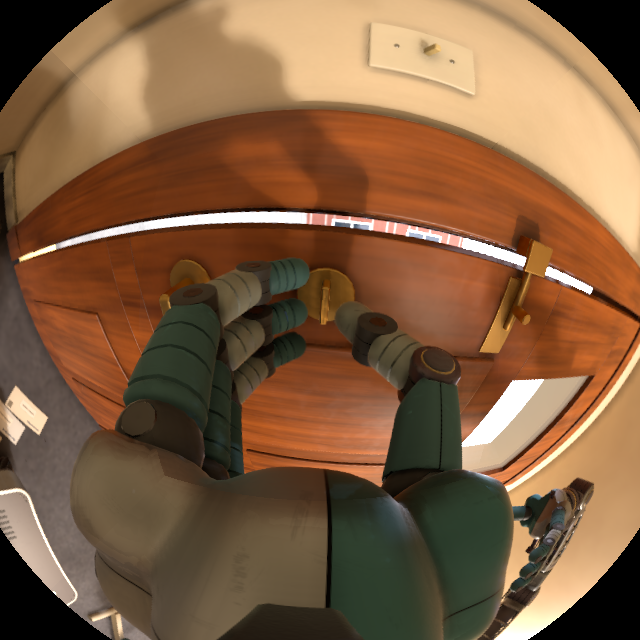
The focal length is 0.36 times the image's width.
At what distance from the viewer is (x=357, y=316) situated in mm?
176

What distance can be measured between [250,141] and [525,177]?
284mm

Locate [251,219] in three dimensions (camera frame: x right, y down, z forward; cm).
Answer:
(-89.0, -130.6, 270.5)

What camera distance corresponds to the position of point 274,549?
0.021 m

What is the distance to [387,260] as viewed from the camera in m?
0.211

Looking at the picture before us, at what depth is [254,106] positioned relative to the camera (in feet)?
0.505

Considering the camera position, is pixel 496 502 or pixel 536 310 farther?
pixel 536 310

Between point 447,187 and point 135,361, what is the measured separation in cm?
54.5

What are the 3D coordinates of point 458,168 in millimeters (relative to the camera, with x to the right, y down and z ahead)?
(130, -142, 155)

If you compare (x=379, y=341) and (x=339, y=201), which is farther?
(x=339, y=201)

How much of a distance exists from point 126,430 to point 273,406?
0.313m

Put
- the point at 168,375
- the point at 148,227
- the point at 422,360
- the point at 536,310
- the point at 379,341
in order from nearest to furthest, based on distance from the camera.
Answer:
1. the point at 168,375
2. the point at 422,360
3. the point at 379,341
4. the point at 536,310
5. the point at 148,227

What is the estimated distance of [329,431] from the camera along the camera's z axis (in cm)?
36.0

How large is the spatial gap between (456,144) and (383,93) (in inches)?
3.39

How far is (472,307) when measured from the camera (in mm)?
226

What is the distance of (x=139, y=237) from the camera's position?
213mm

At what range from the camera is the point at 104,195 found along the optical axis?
0.594 ft

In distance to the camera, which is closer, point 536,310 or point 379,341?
point 379,341

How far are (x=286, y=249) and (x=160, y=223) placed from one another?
4.795ft

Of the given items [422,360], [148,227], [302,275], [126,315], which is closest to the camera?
[422,360]

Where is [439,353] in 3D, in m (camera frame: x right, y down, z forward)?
(0.074, 0.021, 0.128)

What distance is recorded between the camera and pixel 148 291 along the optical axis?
0.254 m

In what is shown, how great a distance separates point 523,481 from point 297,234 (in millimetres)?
1798
